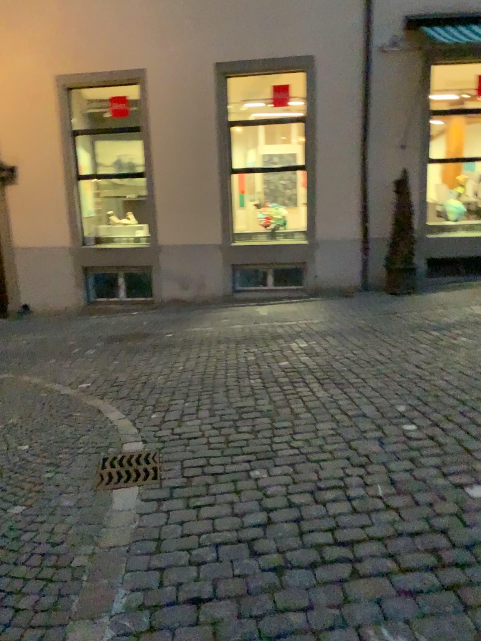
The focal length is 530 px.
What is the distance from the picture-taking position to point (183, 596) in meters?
2.12

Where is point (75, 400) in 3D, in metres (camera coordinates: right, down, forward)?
(-1.48, 0.79, 4.77)

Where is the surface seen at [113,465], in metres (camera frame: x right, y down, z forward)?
(-0.81, 0.97, 3.37)

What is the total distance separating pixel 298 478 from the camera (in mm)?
3051

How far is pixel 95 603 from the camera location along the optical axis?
82.9 inches

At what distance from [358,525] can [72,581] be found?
130 centimetres

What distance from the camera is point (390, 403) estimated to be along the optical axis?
4.19 metres

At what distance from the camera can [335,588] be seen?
2086 millimetres

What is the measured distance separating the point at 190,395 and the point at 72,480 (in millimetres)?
1744

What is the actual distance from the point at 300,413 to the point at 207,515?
1.62 m

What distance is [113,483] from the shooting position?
3.12 m

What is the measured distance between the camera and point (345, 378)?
4922 millimetres

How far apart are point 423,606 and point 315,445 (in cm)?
157

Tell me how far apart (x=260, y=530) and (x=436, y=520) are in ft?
2.71

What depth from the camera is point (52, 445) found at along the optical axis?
147 inches

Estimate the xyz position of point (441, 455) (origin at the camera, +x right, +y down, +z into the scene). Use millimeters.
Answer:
(1203, 850, 3166)

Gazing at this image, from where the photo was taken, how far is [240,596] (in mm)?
2094
